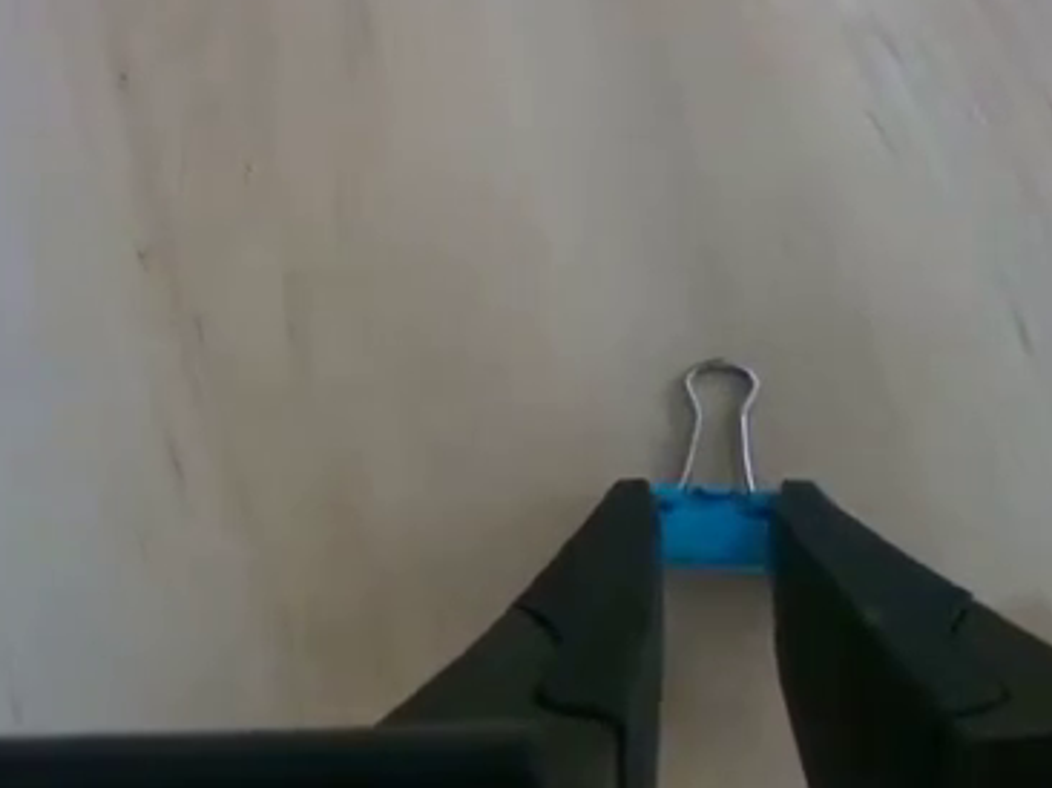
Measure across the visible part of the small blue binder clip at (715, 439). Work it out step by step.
Physical size ≈ 2.4 cm
Endpoints: (715, 360), (715, 567)
Apparent size = 567 - 360 = 207 px
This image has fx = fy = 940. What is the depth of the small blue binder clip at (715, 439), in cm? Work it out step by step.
Depth = focal length × physical size / apparent size = 940 × 2.4 / 207 = 10.9 cm
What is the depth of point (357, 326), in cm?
11.3
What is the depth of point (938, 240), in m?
0.112
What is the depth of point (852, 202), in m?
0.113
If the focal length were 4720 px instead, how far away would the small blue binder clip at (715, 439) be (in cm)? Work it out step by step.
Depth = focal length × physical size / apparent size = 4720 × 2.4 / 207 = 54.7 cm
